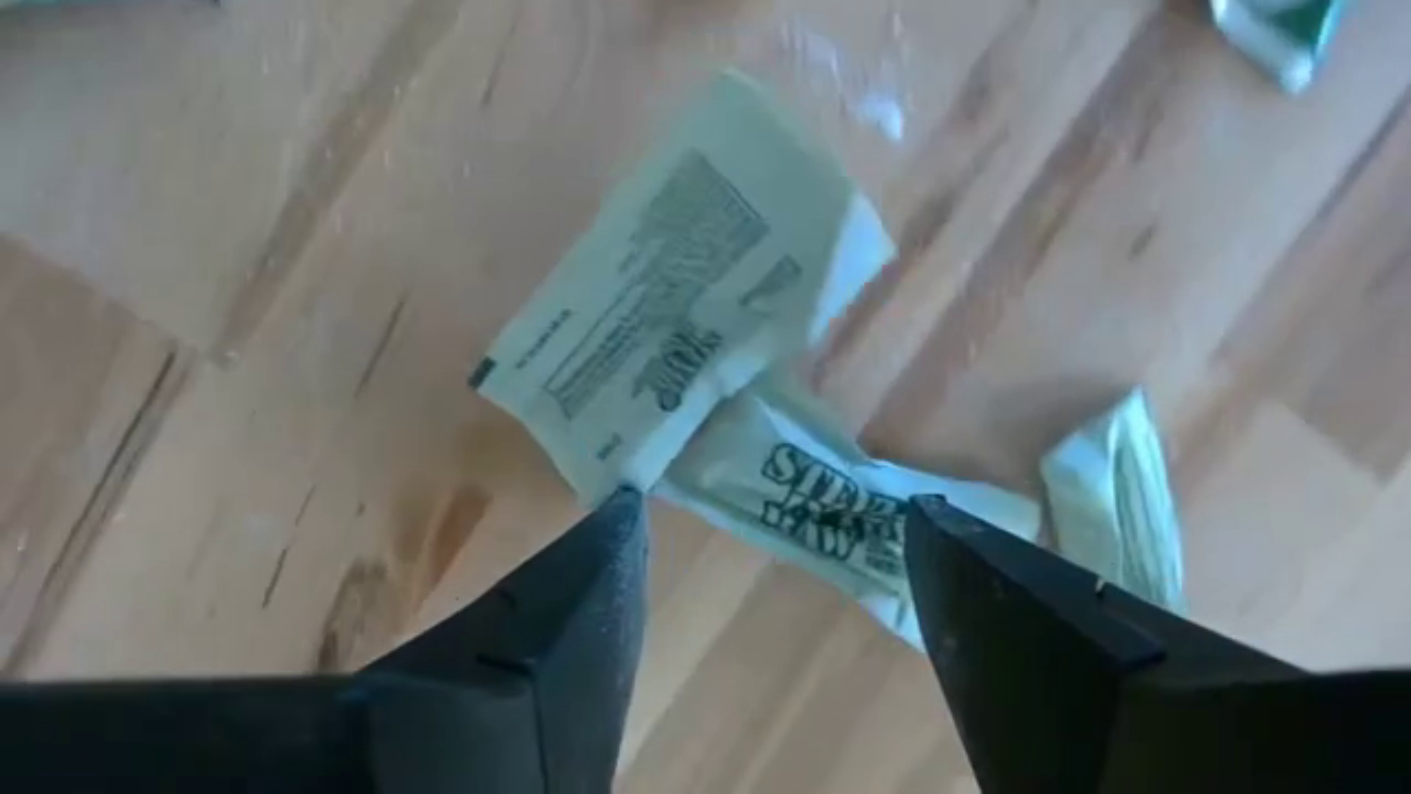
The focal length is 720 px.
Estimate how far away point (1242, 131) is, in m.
0.12
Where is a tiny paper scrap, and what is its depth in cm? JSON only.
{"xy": [1105, 470], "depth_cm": 12.2}
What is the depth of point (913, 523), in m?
0.10
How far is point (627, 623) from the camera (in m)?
0.09
